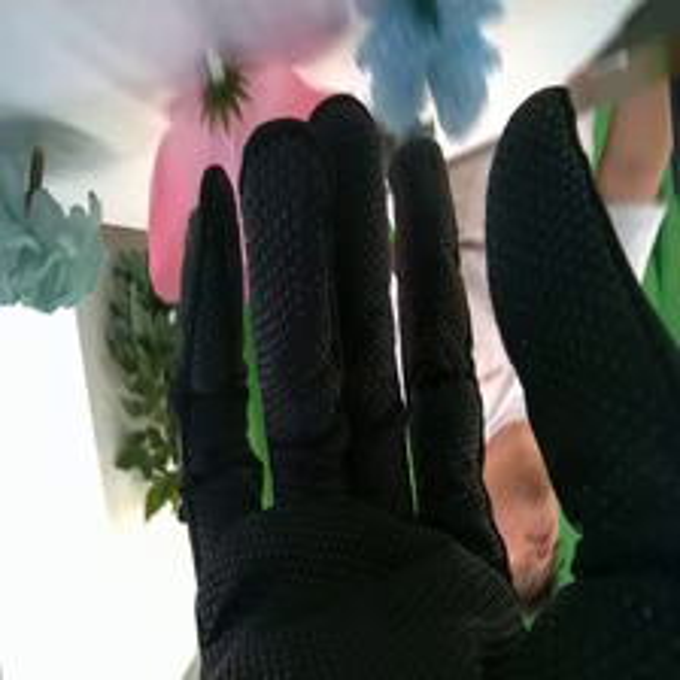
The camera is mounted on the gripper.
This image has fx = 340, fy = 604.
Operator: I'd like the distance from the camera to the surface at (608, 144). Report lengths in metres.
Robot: 0.671 metres
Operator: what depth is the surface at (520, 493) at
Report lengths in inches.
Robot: 28.4 inches
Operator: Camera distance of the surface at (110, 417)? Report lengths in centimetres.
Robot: 222.0 centimetres
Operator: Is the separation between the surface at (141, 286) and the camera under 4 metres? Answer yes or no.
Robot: Yes
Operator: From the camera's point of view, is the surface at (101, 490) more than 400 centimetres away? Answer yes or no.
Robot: No
